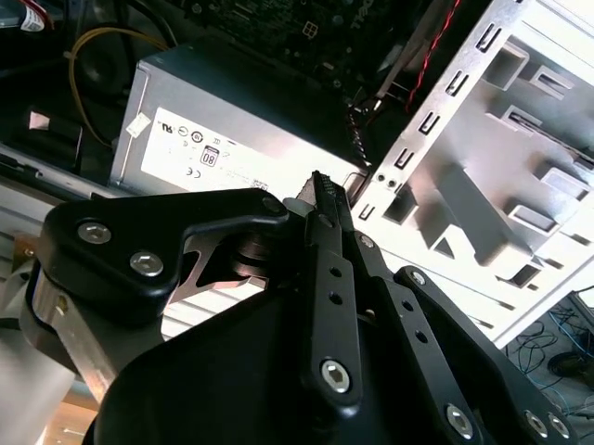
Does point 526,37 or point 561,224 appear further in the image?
point 561,224

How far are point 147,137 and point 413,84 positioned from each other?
0.149m

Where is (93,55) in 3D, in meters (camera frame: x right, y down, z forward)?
(-0.182, -0.148, 0.327)

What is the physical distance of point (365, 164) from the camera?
0.730 feet

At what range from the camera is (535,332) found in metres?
1.649

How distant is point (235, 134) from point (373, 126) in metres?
0.109

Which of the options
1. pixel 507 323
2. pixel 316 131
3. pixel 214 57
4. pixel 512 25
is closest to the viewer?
pixel 512 25

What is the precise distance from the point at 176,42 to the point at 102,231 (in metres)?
0.293

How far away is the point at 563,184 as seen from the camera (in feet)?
1.205

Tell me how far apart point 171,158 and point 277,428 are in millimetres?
184

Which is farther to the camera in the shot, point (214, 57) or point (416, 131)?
point (214, 57)

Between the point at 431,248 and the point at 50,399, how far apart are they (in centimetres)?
43.5

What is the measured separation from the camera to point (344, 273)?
0.098m

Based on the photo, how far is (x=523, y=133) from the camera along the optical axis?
0.350 metres

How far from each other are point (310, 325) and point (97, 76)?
35.6cm

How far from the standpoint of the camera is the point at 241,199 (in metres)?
0.112

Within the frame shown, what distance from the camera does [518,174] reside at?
14.70 inches

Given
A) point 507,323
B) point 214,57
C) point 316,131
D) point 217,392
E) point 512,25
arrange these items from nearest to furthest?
1. point 217,392
2. point 512,25
3. point 316,131
4. point 214,57
5. point 507,323

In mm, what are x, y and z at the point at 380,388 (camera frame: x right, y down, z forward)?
(17, 35, 76)

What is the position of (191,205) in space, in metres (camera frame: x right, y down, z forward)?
(-0.028, -0.004, 0.100)

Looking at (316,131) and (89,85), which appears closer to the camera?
(316,131)

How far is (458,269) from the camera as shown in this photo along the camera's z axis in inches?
17.67

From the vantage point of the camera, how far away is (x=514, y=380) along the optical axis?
0.286 feet
